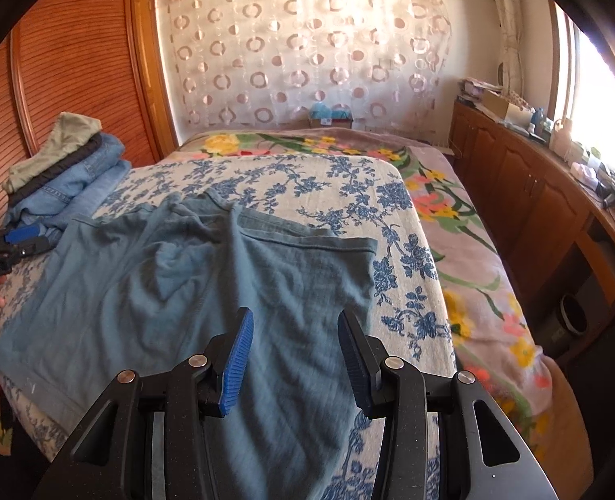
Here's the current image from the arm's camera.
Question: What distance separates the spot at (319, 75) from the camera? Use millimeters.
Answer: 1575 mm.

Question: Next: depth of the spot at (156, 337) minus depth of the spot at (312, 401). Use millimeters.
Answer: 28 mm.

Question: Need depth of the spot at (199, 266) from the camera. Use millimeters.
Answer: 203 mm.

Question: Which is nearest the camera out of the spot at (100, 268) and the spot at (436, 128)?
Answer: The spot at (100, 268).

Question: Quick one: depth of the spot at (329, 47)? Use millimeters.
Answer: 1398 mm.

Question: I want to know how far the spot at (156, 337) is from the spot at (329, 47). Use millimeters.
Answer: 2033 mm.

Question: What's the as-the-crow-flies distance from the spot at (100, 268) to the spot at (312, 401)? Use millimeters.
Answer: 252 mm.

